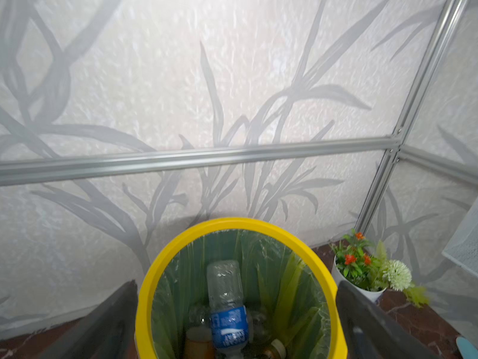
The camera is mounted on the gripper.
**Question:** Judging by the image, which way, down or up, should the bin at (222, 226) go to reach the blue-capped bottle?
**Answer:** down

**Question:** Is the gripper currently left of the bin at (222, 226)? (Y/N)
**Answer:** N

